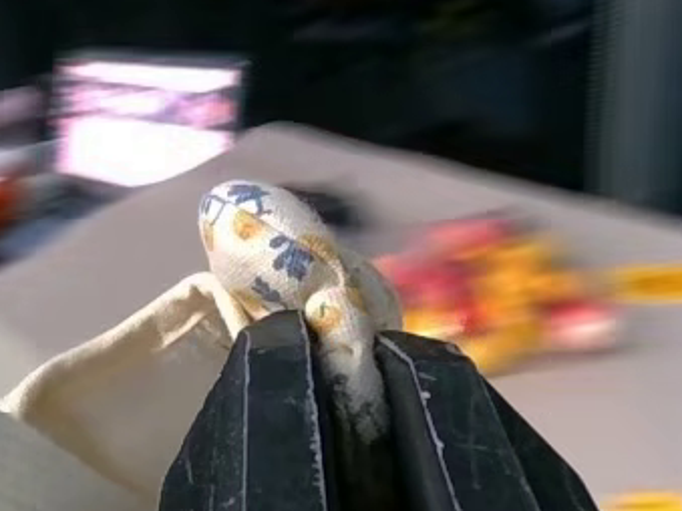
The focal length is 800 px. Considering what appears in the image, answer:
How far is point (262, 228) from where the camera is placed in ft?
0.343

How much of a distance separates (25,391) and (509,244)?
41.3 cm

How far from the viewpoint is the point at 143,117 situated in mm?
994

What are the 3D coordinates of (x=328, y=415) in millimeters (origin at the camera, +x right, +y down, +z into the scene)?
(-1, 16, 79)

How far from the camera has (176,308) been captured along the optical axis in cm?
12.4

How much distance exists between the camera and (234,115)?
92.6cm

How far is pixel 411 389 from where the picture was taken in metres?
0.077

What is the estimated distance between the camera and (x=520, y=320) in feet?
1.496

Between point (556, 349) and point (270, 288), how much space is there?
386 millimetres

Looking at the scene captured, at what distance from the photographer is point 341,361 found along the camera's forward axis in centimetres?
8.5

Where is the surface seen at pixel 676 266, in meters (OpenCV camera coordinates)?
(0.220, 0.008, 0.537)

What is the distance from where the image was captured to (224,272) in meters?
0.110

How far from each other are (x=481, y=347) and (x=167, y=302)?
0.349 m

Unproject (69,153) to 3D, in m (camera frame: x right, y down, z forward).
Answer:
(-0.380, -0.142, 1.099)

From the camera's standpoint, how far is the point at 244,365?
79mm
